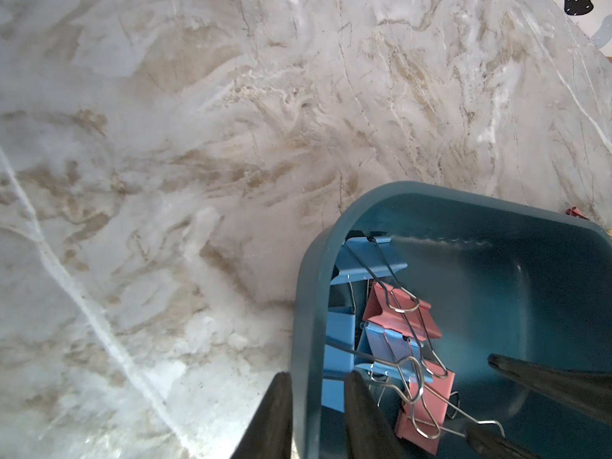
Looking at this photo, what's the depth of the surface at (x=501, y=240)?
A: 14 cm
B: 10 cm
C: 20 cm
-> C: 20 cm
Which object has the greater depth, the surface at (x=507, y=77) or the surface at (x=589, y=376)?
A: the surface at (x=507, y=77)
B: the surface at (x=589, y=376)
-> A: the surface at (x=507, y=77)
How distant is the surface at (x=491, y=242) from the surface at (x=490, y=91)?
A: 9 cm
B: 14 cm
-> B: 14 cm
Let me check the distance from the surface at (x=520, y=114) to the surface at (x=501, y=240).
A: 3 cm
B: 7 cm
C: 1 cm
D: 14 cm
-> D: 14 cm
How far from the camera would you say the surface at (x=490, y=91) is?
A: 81 cm
B: 24 cm
C: 44 cm
-> B: 24 cm
is the surface at (x=520, y=114) more distant from the lens than the surface at (x=491, y=242)
A: Yes
B: No
-> A: Yes
What is the distance between the camera and the surface at (x=219, y=61)?
A: 16 cm
B: 27 cm
-> A: 16 cm
